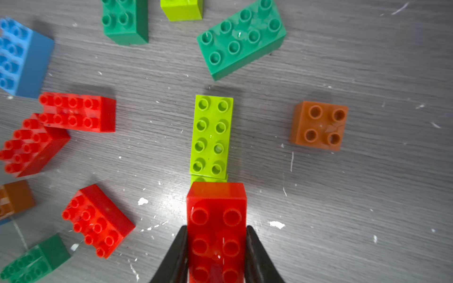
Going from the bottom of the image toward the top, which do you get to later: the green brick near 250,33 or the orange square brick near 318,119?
the green brick
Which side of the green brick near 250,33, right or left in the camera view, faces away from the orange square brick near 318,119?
left
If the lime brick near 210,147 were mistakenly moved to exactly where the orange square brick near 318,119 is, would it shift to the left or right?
right
